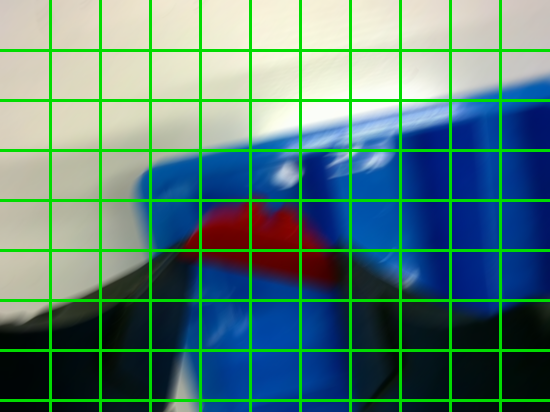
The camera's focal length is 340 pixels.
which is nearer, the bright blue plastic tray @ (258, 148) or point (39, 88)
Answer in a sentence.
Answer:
Comparing the bright blue plastic tray @ (258, 148) and point (39, 88), the smaller distance from the camera belongs to the bright blue plastic tray @ (258, 148).
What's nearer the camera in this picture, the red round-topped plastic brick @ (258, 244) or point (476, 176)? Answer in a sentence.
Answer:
Comparing the red round-topped plastic brick @ (258, 244) with point (476, 176), the nearer to the camera is the red round-topped plastic brick @ (258, 244).
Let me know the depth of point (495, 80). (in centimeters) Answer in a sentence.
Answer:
The distance from the camera to point (495, 80) comes out to 23.5 centimeters.
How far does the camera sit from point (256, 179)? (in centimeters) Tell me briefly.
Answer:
The image puts point (256, 179) at a depth of 22.8 centimeters.
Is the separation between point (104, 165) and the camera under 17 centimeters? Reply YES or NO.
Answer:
NO
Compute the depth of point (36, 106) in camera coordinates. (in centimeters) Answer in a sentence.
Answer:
In this image, the depth of point (36, 106) is roughly 21.1 centimeters.
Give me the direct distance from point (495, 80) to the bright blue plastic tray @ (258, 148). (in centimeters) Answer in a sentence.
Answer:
The estimated distance from the bright blue plastic tray @ (258, 148) to point (495, 80) is 19.5 centimeters.
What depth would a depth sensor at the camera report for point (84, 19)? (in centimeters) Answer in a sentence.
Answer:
By my estimate, point (84, 19) is 20.6 centimeters from the camera.
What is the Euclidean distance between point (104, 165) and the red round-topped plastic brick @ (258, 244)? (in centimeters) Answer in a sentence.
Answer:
As the crow flies, point (104, 165) to the red round-topped plastic brick @ (258, 244) is 14.7 centimeters.
